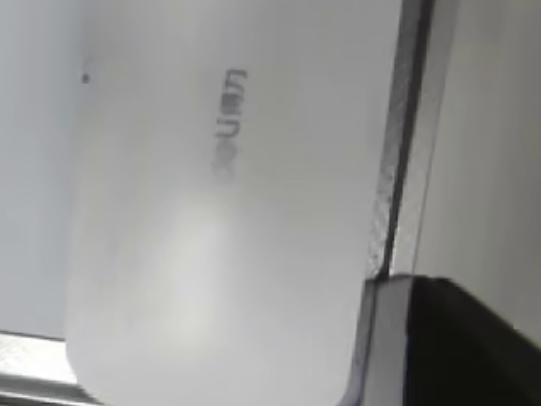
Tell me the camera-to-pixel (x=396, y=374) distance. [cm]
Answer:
Approximately 22.3 cm
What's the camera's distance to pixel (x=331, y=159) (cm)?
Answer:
Approximately 19.5 cm
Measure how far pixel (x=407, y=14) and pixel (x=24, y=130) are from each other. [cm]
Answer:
Approximately 10.3 cm
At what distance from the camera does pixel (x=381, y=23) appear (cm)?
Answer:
Approximately 18.8 cm
